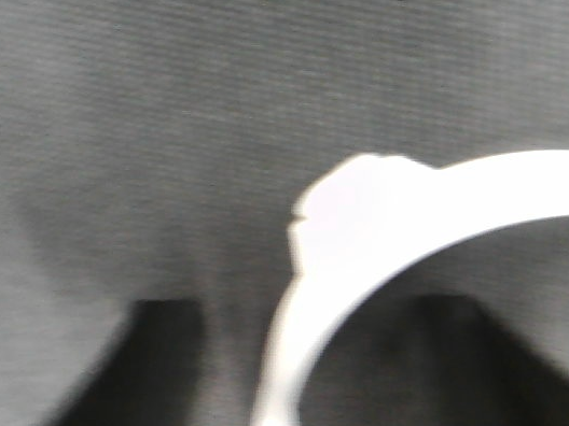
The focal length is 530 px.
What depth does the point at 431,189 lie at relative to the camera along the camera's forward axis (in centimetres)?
10.0

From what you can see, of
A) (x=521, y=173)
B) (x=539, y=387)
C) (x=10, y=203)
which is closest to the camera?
(x=539, y=387)

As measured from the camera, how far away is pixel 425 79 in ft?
0.339

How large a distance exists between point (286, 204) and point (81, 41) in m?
0.053

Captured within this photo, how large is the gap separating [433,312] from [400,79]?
5.0 cm

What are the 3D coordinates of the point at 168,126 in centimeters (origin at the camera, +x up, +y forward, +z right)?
(1.8, 11.2, -2.4)

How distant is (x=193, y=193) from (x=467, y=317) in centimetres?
6.3

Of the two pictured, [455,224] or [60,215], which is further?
[60,215]

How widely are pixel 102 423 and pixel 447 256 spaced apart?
0.247 ft

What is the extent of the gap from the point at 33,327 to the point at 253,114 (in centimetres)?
7.8

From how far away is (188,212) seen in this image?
11.9 cm

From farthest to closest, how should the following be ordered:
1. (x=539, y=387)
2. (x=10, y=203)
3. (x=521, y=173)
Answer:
(x=10, y=203) → (x=521, y=173) → (x=539, y=387)

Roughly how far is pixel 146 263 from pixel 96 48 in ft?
0.158

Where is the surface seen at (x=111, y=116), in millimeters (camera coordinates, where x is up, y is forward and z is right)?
(20, 112, -36)

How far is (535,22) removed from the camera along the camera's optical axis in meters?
0.098

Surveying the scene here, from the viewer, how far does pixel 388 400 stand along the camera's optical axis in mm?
134

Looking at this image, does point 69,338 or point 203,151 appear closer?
point 203,151

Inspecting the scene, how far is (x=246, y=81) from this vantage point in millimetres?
107

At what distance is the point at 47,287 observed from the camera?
0.427ft

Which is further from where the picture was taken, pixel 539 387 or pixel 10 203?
pixel 10 203

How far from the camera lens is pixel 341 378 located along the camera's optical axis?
0.133m

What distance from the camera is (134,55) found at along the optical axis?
4.20 inches

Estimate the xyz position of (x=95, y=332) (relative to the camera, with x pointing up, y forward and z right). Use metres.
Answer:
(-0.029, 0.134, -0.046)
